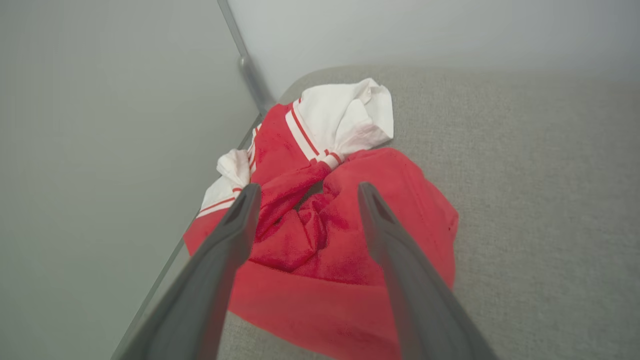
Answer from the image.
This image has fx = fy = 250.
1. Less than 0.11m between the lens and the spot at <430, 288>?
yep
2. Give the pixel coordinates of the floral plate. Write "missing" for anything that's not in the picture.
missing
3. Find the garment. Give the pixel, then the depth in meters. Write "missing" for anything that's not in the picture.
<345, 249>, 0.146m
